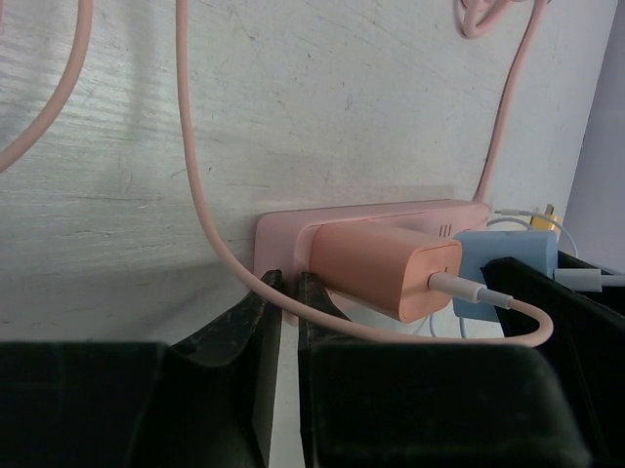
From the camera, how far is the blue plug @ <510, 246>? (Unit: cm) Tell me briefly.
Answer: 17.0 cm from the camera.
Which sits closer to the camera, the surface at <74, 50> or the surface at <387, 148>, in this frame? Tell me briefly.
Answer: The surface at <74, 50>, by the look of it.
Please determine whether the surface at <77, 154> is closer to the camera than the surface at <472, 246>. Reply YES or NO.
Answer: YES.
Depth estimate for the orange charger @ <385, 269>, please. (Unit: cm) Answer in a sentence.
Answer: Its depth is about 12.6 cm.
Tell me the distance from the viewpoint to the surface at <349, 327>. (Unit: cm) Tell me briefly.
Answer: Close to 9.0 cm.
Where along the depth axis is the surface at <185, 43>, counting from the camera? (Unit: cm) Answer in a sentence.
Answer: It's roughly 12.4 cm from the lens.
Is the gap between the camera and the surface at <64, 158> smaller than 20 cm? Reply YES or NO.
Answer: YES.
